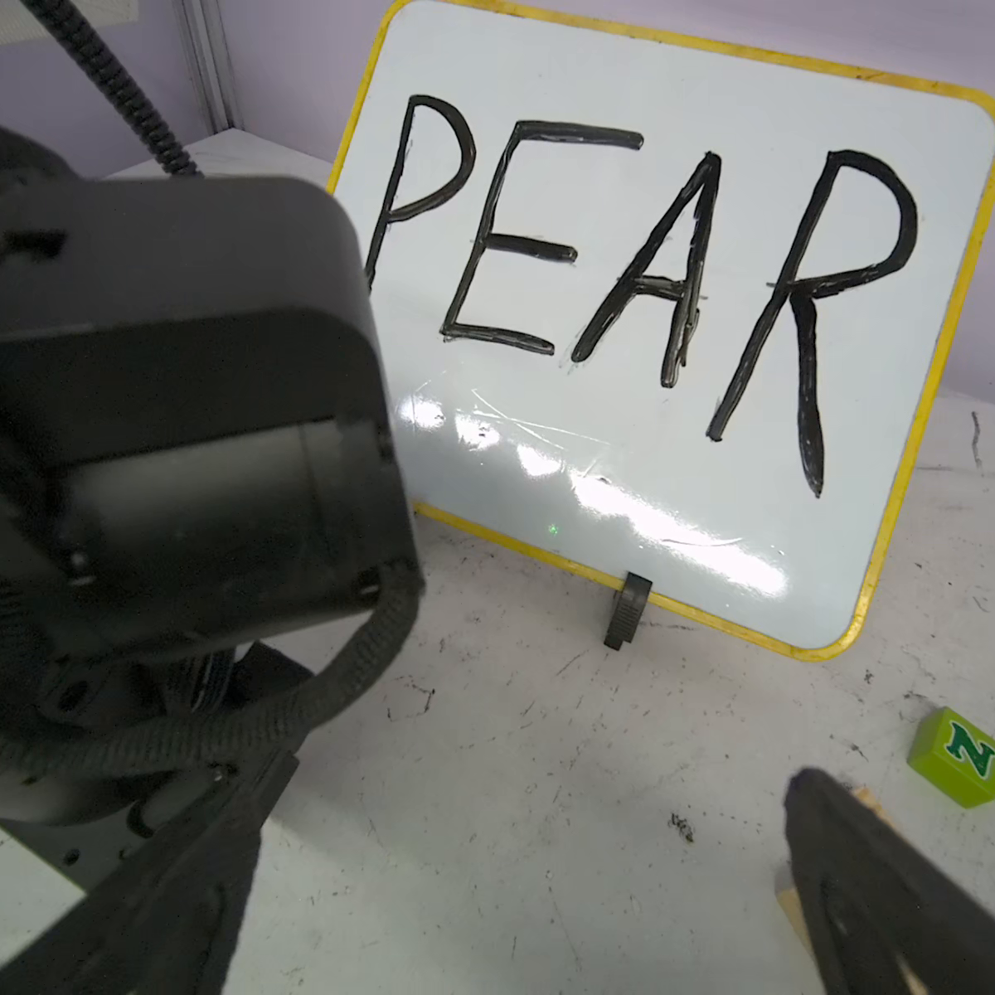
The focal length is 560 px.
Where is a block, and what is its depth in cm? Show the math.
Position in the image: (958, 754)
Edges: (938, 787), (980, 729)
Apparent size = √((980 − 938)² + (787 − 729)²) = 72 px
Real size ≈ 3.3 cm
Depth = focal length × real size ÷ apparent size = 560 × 3.3 ÷ 72 = 25.7 cm
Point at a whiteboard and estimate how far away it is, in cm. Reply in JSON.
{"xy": [593, 453], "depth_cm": 30.1}
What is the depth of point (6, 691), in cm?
9.3
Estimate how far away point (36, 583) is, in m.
0.07
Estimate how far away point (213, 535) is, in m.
0.08
